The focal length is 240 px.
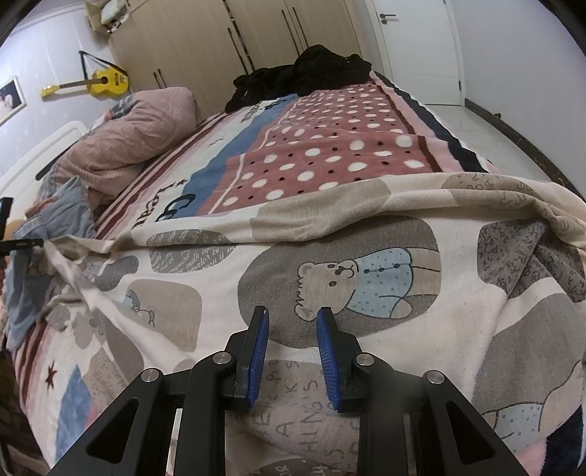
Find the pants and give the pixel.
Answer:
(53, 225)

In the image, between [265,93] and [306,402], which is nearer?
[306,402]

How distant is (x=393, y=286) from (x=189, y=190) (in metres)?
0.339

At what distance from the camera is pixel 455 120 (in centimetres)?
151.2

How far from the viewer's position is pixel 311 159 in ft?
0.919

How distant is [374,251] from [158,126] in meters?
0.909

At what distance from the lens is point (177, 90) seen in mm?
790

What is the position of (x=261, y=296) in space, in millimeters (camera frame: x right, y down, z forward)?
(-19, 36, 141)

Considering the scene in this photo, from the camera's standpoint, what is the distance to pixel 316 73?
638mm

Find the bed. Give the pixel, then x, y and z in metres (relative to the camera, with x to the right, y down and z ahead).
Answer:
(333,153), at (0.049, -0.103, 0.273)

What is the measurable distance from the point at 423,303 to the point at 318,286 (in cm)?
5.8

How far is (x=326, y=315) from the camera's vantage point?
103 millimetres

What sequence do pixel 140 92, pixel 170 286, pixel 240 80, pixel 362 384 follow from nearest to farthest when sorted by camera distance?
pixel 362 384, pixel 170 286, pixel 140 92, pixel 240 80

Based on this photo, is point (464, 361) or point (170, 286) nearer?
point (464, 361)

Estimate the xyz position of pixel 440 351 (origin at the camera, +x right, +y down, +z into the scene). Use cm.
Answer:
(6.2, 4.6, 7.7)

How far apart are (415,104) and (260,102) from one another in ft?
2.050

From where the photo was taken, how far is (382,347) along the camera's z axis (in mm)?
92

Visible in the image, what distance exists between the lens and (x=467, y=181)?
0.385ft

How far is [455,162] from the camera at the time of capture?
19.8cm
